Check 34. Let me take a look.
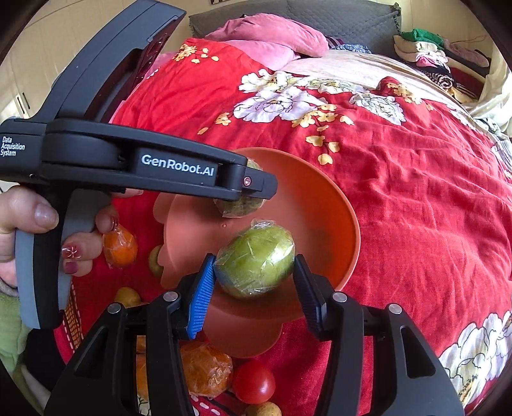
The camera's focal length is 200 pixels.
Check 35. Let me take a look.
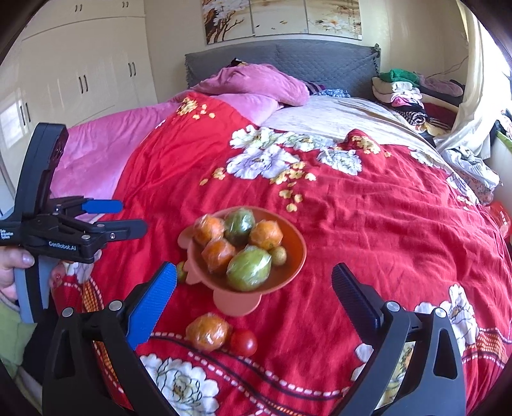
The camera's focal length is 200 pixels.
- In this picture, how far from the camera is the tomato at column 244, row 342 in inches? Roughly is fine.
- It's roughly 6in from the lens.
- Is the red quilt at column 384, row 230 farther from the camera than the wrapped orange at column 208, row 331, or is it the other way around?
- I think the red quilt.
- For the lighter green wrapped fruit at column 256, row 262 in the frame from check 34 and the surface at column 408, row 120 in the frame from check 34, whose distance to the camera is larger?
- It's the surface at column 408, row 120 in the frame from check 34.
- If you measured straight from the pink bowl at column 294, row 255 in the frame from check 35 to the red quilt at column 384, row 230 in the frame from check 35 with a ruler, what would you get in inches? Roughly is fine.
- My estimate is 6in.
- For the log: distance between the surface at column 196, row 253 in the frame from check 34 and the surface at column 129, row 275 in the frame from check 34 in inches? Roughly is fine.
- Best guess: 3in.
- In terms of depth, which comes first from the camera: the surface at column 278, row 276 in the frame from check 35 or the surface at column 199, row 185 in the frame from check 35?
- The nearer one is the surface at column 278, row 276 in the frame from check 35.
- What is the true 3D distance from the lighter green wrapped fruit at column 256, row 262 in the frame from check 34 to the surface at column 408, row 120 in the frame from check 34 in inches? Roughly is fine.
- Around 13in.
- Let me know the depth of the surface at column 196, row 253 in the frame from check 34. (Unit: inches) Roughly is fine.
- I'd say 6in.
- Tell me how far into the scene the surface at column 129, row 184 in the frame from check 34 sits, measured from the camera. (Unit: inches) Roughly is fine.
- Looks like 2in.
